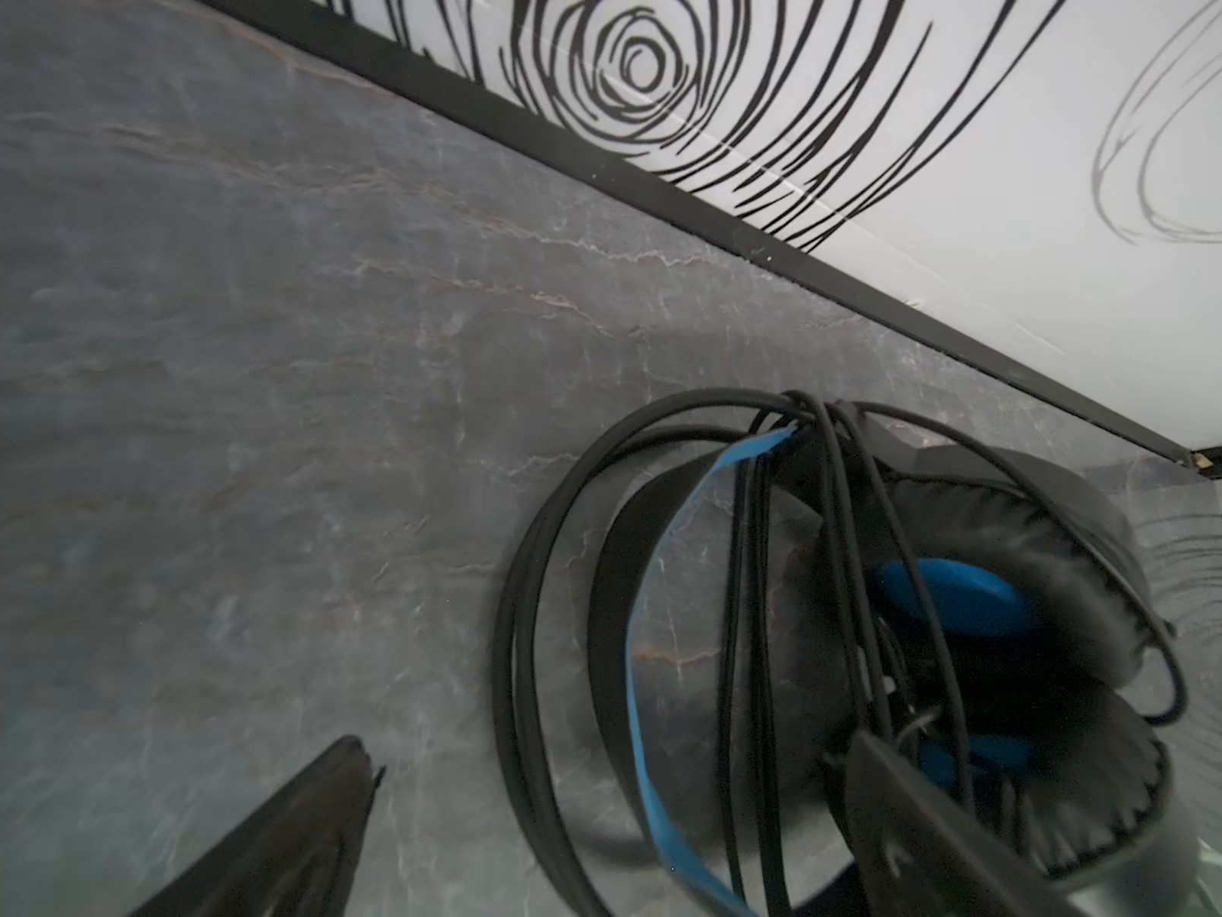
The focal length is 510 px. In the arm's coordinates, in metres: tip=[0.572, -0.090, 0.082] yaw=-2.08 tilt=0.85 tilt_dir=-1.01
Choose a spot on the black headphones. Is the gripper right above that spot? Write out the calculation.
Black headphones: at (979, 578)
Spot straight below the gripper: (492, 704)
Offset right in the image: about 0.148 m
Offset up in the image: about 0.035 m
Image right, in the arm's axes = (cos(yaw), sin(yaw)) = (cos(-2.08), sin(-2.08)) = (-0.487, -0.873)
Image up, in the arm's axes = (-sin(yaw), cos(yaw)) = (0.873, -0.487)
Move = offset right * image right + offset up * image up = 0.148 * (-0.487, -0.873) + 0.035 * (0.873, -0.487) = (-0.042, -0.146) m
Goal = tip + move = (0.572, -0.090) + (-0.042, -0.146) = (0.530, -0.236) m
Length of the move = sqrt((-0.042)^2 + (-0.146)^2) = 0.152 m
Lined up (within 0.02 m)? 0.152 >= 0.02, so no
